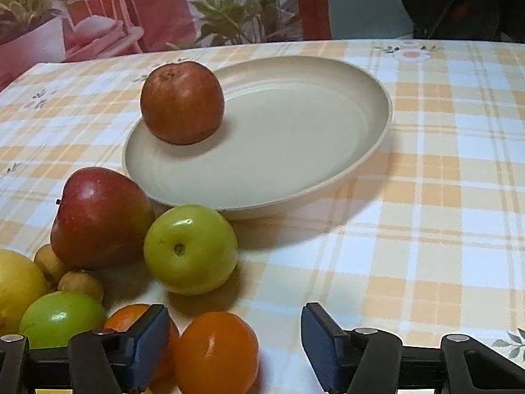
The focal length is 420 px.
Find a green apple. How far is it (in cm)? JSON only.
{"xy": [190, 248], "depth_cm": 20.0}
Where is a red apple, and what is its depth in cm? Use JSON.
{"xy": [101, 218], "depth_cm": 21.3}
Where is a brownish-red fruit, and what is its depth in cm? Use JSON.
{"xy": [183, 101], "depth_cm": 29.5}
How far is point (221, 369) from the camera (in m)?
0.16
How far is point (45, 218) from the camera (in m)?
0.31
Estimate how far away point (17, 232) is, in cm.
31.0
